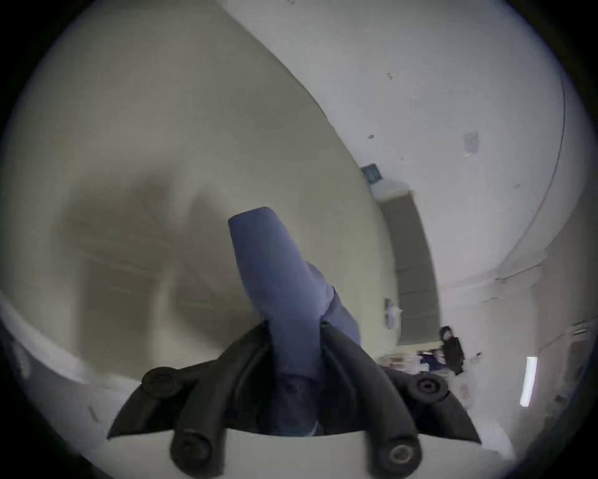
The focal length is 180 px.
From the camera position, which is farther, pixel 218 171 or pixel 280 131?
pixel 280 131

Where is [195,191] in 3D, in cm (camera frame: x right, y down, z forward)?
(-13.2, -6.2, 19.4)

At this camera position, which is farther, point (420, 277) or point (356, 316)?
point (420, 277)

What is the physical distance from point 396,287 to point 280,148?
1.050m

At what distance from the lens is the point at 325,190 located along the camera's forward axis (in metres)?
0.534

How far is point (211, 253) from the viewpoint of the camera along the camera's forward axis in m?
0.196

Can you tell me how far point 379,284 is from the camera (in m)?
0.785

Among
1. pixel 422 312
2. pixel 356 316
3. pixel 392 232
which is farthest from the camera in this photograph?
pixel 392 232

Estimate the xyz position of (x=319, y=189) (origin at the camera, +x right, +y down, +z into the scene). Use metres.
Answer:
(0.057, -0.146, 0.496)

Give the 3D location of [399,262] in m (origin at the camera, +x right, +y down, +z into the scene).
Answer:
(0.686, 0.149, 1.078)

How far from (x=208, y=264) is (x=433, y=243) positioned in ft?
8.076

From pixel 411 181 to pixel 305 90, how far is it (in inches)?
42.45

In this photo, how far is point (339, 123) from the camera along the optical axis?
36.67 inches

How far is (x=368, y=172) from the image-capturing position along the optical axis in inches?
49.00

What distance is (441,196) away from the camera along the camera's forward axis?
1.289 metres

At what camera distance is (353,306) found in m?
0.490

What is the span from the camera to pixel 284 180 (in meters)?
0.362

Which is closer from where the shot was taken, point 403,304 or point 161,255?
point 161,255

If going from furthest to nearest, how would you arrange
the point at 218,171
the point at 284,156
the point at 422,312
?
the point at 422,312 → the point at 284,156 → the point at 218,171

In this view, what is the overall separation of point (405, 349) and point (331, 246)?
37.09 inches

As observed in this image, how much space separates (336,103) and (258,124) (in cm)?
78.6

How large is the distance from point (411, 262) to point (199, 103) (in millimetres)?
1293

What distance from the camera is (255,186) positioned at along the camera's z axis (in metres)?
0.287
